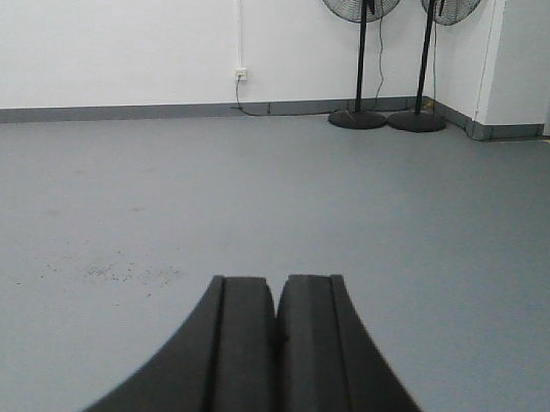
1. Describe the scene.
Two dark gripper fingers reach in from the bottom edge over a wide, mostly empty grey floor with some small dark specks on the left. At the back, two black pedestal fans stand near the corner of a white wall with a grey skirting. A cable runs along the base of the wall from a white socket.
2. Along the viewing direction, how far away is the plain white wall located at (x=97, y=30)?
11 ft
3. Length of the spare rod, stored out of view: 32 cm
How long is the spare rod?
32 cm
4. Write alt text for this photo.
A dark gripper faces an empty grey floor with two pedestal fans by a white wall.
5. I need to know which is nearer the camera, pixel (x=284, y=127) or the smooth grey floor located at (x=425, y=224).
the smooth grey floor located at (x=425, y=224)
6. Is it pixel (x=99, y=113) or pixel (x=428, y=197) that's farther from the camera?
pixel (x=99, y=113)
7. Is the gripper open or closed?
Closed, or nearly so
